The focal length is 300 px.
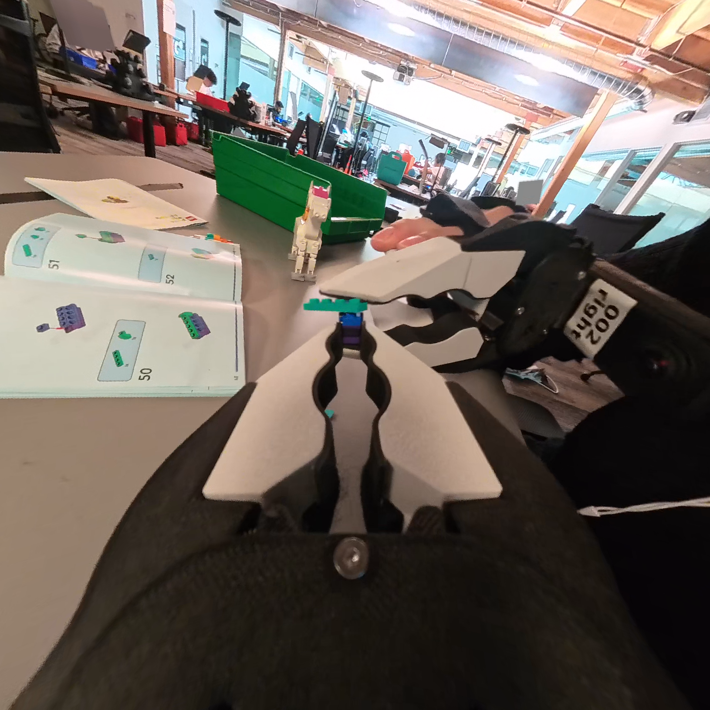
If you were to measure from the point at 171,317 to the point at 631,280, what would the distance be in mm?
306

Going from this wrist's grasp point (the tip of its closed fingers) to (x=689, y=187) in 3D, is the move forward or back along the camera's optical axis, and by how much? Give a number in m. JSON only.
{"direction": "forward", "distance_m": 4.026}

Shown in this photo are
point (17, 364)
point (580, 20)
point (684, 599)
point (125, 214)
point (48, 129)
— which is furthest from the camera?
point (580, 20)

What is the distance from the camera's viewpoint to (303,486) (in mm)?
68

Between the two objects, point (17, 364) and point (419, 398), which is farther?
point (17, 364)

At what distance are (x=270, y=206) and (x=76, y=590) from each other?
0.559m

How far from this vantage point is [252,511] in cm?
6.1

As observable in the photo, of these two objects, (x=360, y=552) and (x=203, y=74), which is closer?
(x=360, y=552)

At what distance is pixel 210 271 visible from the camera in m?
0.296

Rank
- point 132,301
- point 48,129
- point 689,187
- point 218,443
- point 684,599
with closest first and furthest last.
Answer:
point 218,443 < point 684,599 < point 132,301 < point 48,129 < point 689,187

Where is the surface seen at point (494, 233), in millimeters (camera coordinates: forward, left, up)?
(133, -63, 54)

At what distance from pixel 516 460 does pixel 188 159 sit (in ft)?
18.697

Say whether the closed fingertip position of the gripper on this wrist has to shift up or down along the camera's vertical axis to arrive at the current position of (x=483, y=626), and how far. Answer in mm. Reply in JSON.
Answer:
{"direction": "down", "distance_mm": 54}

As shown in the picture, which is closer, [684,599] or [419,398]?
[419,398]

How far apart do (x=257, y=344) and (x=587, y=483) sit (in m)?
0.282

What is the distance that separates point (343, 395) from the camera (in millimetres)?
242

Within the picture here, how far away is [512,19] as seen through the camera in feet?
13.298

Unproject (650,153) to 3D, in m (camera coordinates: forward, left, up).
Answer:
(4.859, -4.822, 3.284)

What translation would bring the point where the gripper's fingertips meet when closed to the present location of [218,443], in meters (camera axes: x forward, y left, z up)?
(-0.077, 0.034, -0.037)

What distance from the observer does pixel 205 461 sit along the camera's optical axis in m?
0.070

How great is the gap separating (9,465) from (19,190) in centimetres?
40.7

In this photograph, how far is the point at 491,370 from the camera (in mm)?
352

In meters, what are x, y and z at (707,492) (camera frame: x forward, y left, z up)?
(0.162, -0.191, -0.075)

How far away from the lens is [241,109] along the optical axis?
3662mm

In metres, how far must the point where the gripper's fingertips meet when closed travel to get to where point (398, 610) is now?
0.120

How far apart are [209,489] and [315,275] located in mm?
362

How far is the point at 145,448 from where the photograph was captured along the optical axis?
6.37 inches
